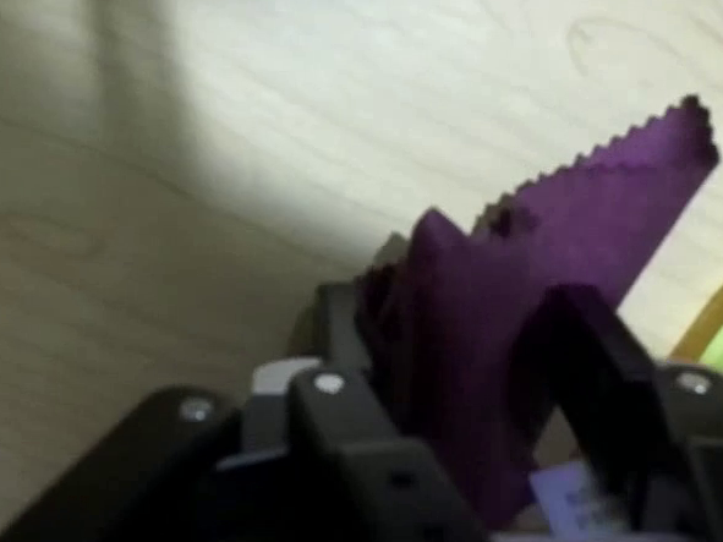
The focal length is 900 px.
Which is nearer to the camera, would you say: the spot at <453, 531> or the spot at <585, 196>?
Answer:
the spot at <453, 531>
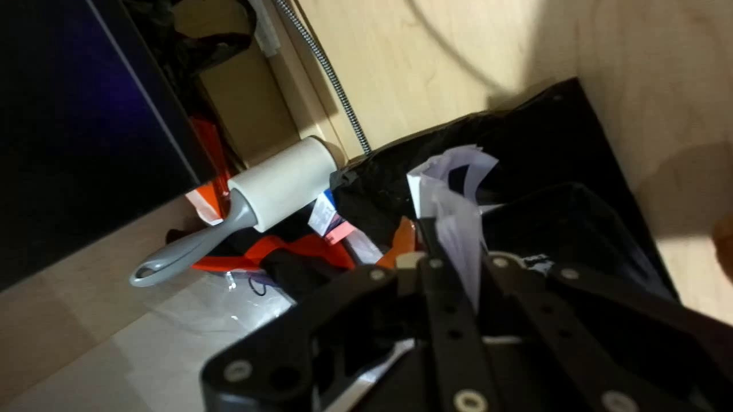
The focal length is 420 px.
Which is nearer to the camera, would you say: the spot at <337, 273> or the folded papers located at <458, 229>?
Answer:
the folded papers located at <458, 229>
